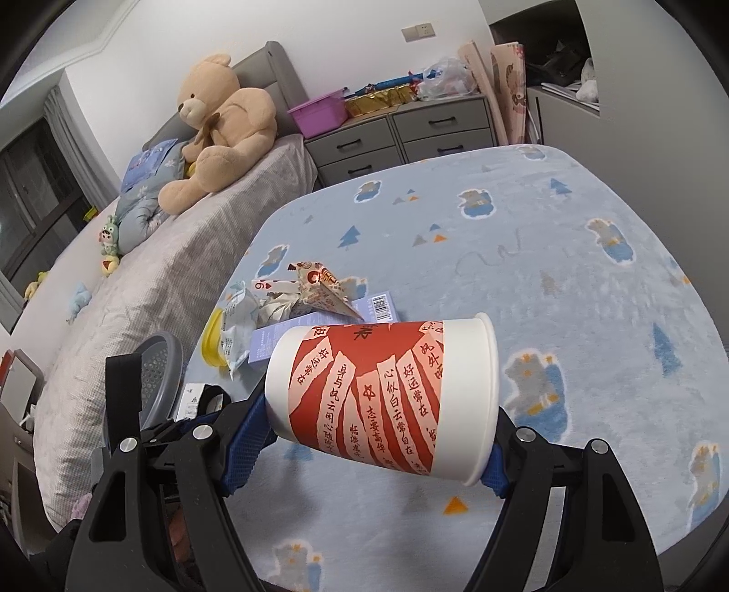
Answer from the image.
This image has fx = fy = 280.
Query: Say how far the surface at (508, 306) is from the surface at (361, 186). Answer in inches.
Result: About 16.5 in
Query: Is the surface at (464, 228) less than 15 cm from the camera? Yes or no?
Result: No
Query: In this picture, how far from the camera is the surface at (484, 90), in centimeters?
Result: About 90.6 cm
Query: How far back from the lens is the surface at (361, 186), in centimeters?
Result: About 54.8 cm
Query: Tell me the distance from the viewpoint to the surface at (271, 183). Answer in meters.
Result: About 1.019 m
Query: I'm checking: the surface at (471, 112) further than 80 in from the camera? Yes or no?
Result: No
